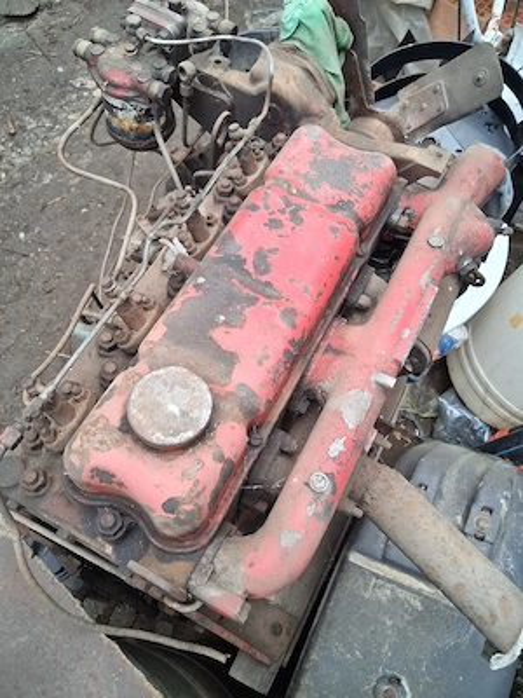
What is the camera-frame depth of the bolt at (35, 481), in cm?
45.1
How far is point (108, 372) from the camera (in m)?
0.488
